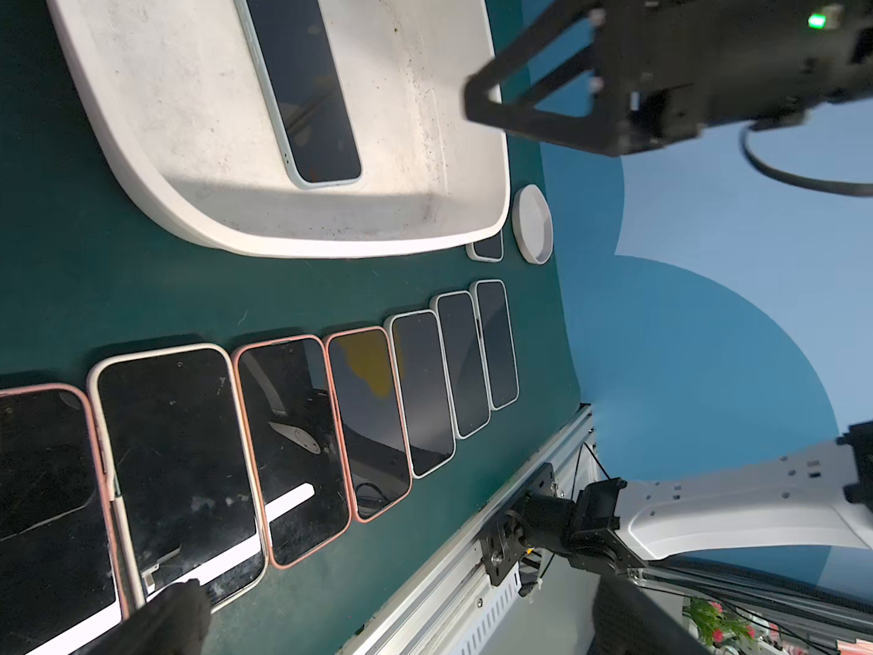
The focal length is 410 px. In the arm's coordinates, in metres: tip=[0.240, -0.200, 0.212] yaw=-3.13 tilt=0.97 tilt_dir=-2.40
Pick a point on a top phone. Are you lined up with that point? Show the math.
Top phone: pixel (165, 397)
Going straight down, the gripper lands at: (146, 471)
Offset right in the picture ≈ 0.006 m
Offset up in the picture ≈ 0.039 m
Picture right, in the arm's axes = (cos(yaw), sin(yaw)) = (cos(-3.13), sin(-3.13)) = (-1.000, -0.012)
Picture up, in the arm's axes = (-sin(yaw), cos(yaw)) = (0.012, -1.000)
Move = offset right × picture right + offset up × picture up = 0.006 × (-1.000, -0.012) + 0.039 × (0.012, -1.000) = (-0.006, -0.039) m
Goal = tip + move = (0.240, -0.200) + (-0.006, -0.039) = (0.234, -0.239) m
Length of the move = √((-0.006)² + (-0.039)²) = 0.039 m
Lined up (within 0.02 m)? 0.039 ≥ 0.02, so no
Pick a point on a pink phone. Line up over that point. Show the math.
Pink phone: pixel (282, 370)
Going straight down, the gripper lands at: (146, 471)
Offset right in the picture ≈ 0.082 m
Offset up in the picture ≈ 0.056 m
Picture right, in the arm's axes = (cos(yaw), sin(yaw)) = (cos(-3.13), sin(-3.13)) = (-1.000, -0.012)
Picture up, in the arm's axes = (-sin(yaw), cos(yaw)) = (0.012, -1.000)
Move = offset right × picture right + offset up × picture up = 0.082 × (-1.000, -0.012) + 0.056 × (0.012, -1.000) = (-0.081, -0.057) m
Goal = tip + move = (0.240, -0.200) + (-0.081, -0.057) = (0.159, -0.257) m
Length of the move = √((-0.081)² + (-0.057)²) = 0.099 m
Lined up to begin with (within 0.02 m)? 0.099 ≥ 0.02, so no
